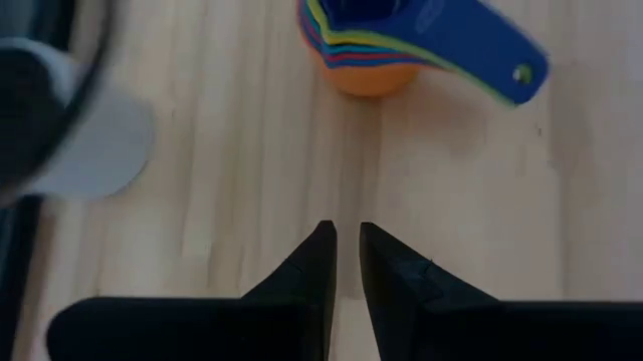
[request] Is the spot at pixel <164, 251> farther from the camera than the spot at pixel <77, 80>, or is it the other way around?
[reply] the spot at pixel <164, 251>
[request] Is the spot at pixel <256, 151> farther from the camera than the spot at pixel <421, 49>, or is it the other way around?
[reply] the spot at pixel <256, 151>
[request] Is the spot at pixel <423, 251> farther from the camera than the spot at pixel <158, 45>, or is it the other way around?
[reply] the spot at pixel <158, 45>
